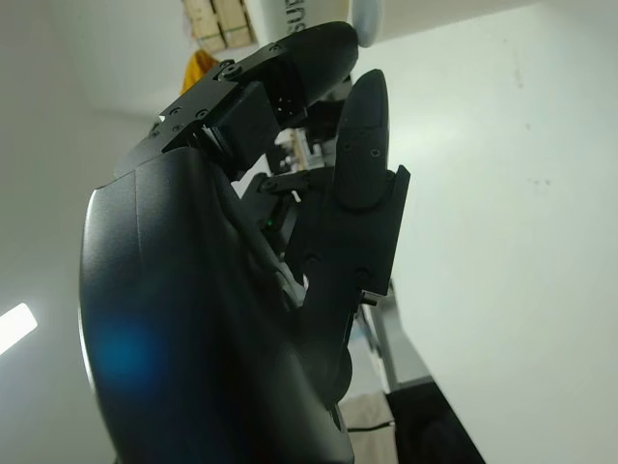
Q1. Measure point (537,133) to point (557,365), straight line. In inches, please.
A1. about 8 inches

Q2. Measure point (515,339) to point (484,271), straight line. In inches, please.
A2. about 3 inches

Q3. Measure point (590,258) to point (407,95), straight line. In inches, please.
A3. about 10 inches

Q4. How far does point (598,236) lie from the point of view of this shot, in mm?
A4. about 180 millimeters

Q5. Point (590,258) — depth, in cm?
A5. about 19 centimeters

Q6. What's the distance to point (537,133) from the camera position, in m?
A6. about 0.20 meters

